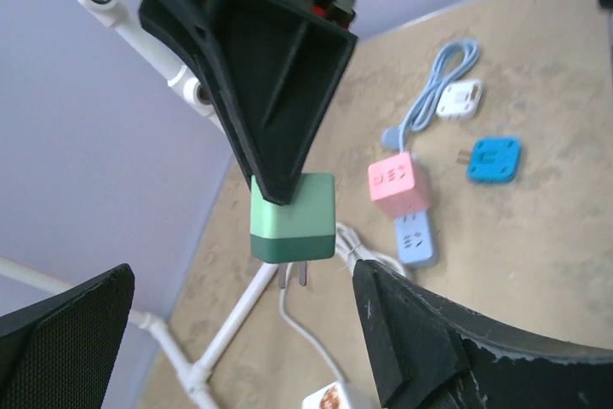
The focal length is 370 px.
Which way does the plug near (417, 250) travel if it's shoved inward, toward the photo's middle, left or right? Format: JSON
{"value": "left"}

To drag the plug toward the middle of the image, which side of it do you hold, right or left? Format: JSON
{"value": "left"}

